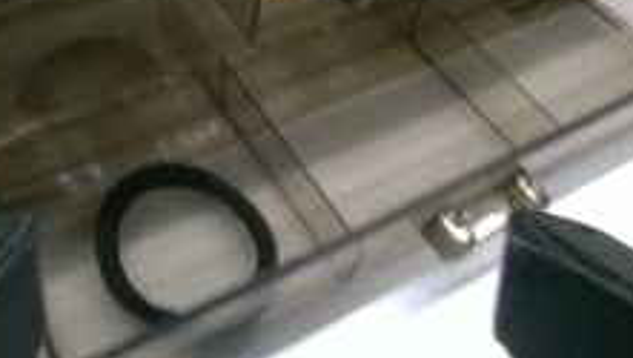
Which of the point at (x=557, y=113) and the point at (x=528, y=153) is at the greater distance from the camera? The point at (x=557, y=113)
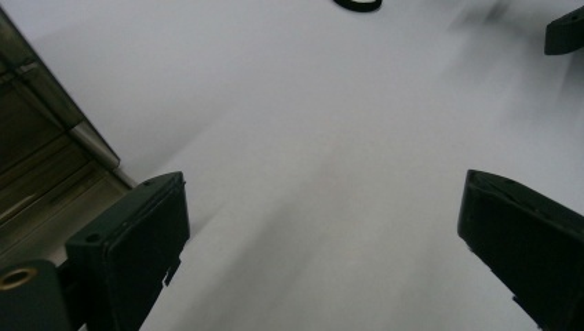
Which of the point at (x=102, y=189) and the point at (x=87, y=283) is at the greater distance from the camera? The point at (x=102, y=189)
